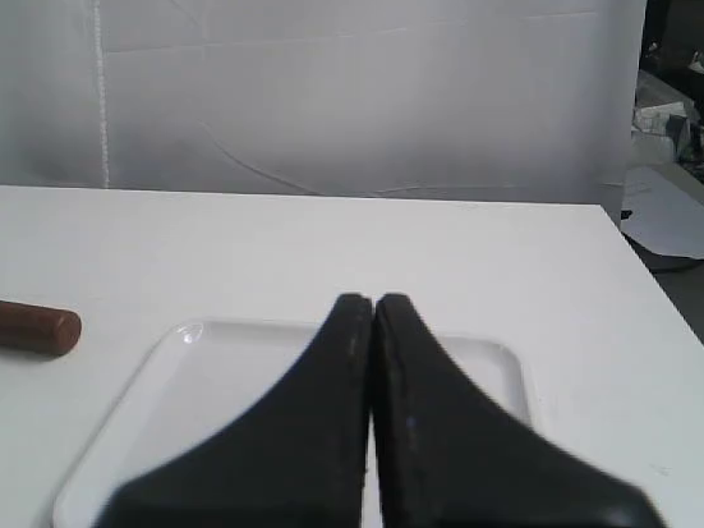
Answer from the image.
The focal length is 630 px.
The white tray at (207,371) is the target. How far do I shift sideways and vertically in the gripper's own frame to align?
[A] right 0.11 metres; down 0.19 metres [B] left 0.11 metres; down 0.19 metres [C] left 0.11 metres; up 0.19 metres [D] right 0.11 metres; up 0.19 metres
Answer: B
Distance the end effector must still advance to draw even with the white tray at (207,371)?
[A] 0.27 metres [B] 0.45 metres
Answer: A
